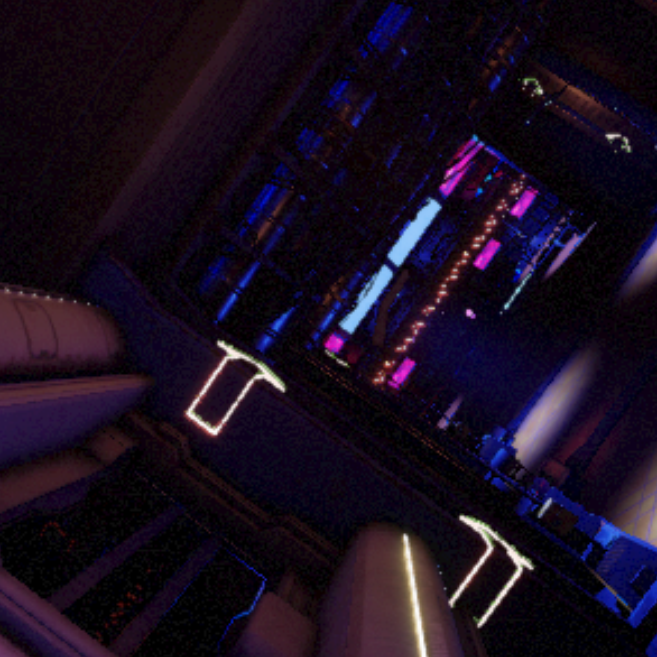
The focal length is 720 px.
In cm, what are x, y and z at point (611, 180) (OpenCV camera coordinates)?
(1279, -668, 3341)

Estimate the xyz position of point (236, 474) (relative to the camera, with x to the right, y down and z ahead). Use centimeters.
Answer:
(-112, 177, 859)

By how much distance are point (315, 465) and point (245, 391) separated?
1217mm

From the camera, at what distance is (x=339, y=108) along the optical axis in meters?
12.3

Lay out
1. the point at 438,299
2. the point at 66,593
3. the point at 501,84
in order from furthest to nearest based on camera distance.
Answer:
the point at 438,299, the point at 501,84, the point at 66,593

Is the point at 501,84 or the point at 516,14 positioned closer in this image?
the point at 516,14

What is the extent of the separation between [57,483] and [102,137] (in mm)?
4317

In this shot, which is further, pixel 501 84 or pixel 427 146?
pixel 501 84

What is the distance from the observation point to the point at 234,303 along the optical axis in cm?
1257

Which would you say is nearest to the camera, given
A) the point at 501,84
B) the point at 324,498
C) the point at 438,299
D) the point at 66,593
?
the point at 66,593

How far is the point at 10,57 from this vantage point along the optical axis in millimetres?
8813

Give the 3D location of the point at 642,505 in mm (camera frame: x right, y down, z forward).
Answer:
(5885, 3355, 13632)

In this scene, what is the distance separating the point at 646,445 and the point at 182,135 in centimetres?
1158

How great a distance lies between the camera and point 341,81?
12409mm

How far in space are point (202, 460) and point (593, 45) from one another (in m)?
21.6

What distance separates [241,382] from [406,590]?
11.3 ft

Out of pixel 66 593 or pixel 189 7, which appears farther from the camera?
pixel 189 7

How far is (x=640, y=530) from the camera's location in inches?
515

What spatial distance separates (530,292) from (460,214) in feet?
24.1

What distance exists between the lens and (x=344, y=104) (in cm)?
1233

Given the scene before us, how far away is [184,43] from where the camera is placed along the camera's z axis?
8.42 meters

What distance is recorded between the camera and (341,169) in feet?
43.7

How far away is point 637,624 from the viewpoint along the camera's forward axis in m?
10.3
